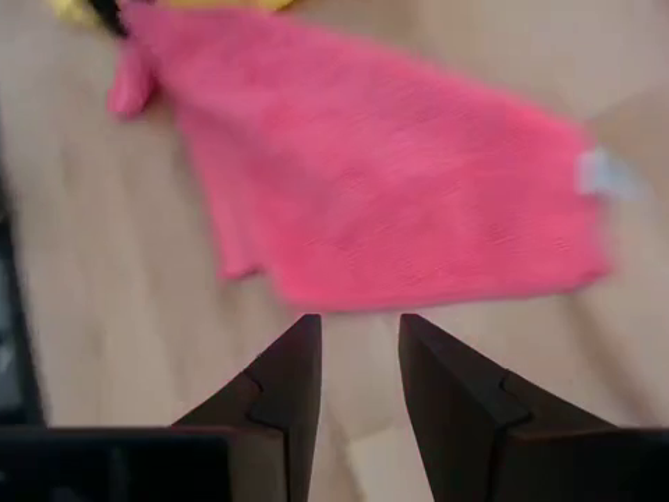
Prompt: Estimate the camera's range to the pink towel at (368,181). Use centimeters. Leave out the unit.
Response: 26.3

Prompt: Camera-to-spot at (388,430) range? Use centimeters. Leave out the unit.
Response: 23.7

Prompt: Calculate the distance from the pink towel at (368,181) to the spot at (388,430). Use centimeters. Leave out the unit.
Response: 13.7

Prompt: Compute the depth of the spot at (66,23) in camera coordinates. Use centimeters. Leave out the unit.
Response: 37.3

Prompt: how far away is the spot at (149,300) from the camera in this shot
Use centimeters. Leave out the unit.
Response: 29.4

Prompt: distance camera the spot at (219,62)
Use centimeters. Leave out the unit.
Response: 29.7

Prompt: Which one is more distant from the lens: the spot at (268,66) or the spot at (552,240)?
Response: spot at (268,66)

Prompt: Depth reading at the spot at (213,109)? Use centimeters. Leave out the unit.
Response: 29.5

